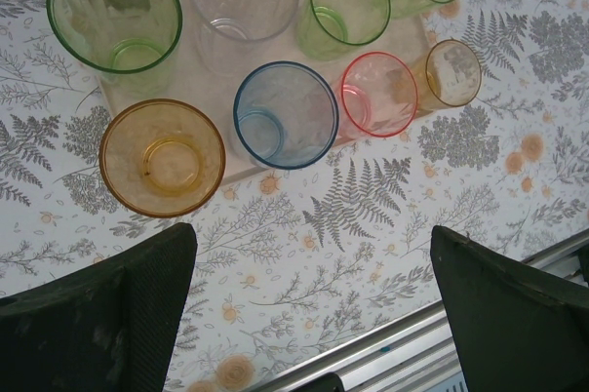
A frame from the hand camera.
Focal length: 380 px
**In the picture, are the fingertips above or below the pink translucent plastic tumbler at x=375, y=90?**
Below.

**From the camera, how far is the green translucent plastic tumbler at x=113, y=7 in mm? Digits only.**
313

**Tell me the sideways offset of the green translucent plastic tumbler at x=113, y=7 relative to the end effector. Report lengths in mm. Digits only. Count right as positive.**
-165

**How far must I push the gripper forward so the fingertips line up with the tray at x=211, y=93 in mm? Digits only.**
255

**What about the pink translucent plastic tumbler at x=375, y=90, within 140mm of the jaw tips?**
No.

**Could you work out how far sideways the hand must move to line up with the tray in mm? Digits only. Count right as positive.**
-109

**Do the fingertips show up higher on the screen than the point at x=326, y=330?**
Yes.

